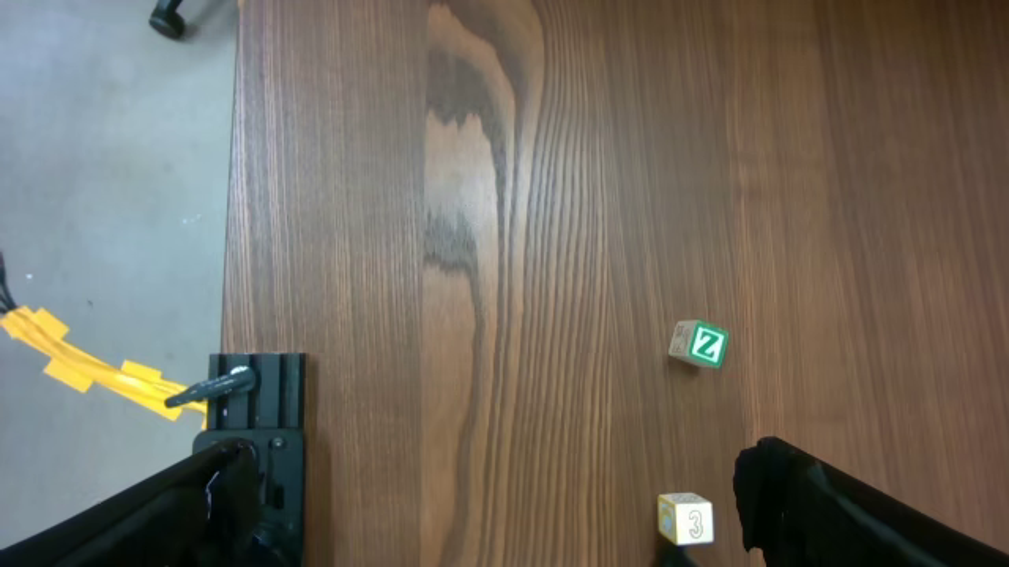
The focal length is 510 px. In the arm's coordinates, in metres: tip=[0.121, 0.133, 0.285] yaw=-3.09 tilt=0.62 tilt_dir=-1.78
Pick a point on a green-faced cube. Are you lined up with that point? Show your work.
Green-faced cube: at (699, 344)
Spot straight below the gripper: (429, 381)
Offset right in the image ~ 0.206 m
Offset up in the image ~ 0.031 m
Image right, in the arm's axes = (cos(yaw), sin(yaw)) = (cos(-3.09), sin(-3.09)) = (-0.999, -0.052)
Image up, in the arm's axes = (-sin(yaw), cos(yaw)) = (0.052, -0.999)
Move = offset right * image right + offset up * image up = 0.206 * (-0.999, -0.052) + 0.031 * (0.052, -0.999) = (-0.204, -0.042) m
Target = tip + move = (0.121, 0.133) + (-0.204, -0.042) = (-0.083, 0.091) m
Length of the move = sqrt((-0.204)**2 + (-0.042)**2) = 0.208 m
Lined up (within 0.02 m)? 0.208 >= 0.02, so no
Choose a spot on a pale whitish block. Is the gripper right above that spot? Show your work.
Pale whitish block: at (685, 509)
Spot straight below the gripper: (429, 381)
Offset right in the image ~ 0.191 m
Offset up in the image ~ -0.092 m
Image right, in the arm's axes = (cos(yaw), sin(yaw)) = (cos(-3.09), sin(-3.09)) = (-0.999, -0.052)
Image up, in the arm's axes = (-sin(yaw), cos(yaw)) = (0.052, -0.999)
Move = offset right * image right + offset up * image up = 0.191 * (-0.999, -0.052) + (-0.092) * (0.052, -0.999) = (-0.196, 0.082) m
Target = tip + move = (0.121, 0.133) + (-0.196, 0.082) = (-0.075, 0.215) m
Length of the move = sqrt((-0.196)**2 + 0.082**2) = 0.212 m
Lined up (within 0.02 m)? 0.212 >= 0.02, so no
